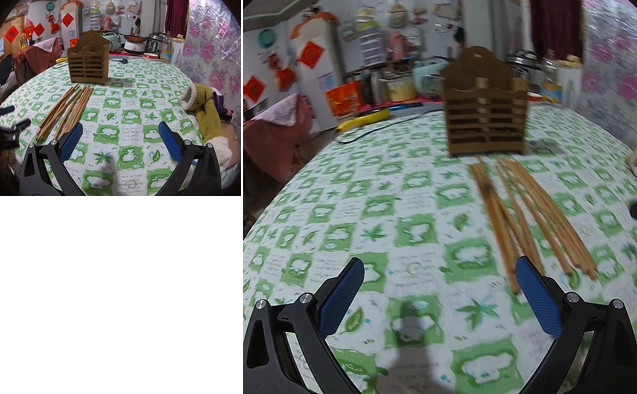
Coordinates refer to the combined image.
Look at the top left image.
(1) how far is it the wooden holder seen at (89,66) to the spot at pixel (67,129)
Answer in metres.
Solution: 0.214 metres
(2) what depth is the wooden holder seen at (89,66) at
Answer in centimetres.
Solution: 29.2 centimetres
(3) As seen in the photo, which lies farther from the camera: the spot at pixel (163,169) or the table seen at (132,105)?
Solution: the table seen at (132,105)
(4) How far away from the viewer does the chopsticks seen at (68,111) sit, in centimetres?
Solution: 21.2 centimetres
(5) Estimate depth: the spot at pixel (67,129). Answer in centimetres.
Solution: 16.4 centimetres
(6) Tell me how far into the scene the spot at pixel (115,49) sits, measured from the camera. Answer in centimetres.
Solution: 88.3 centimetres
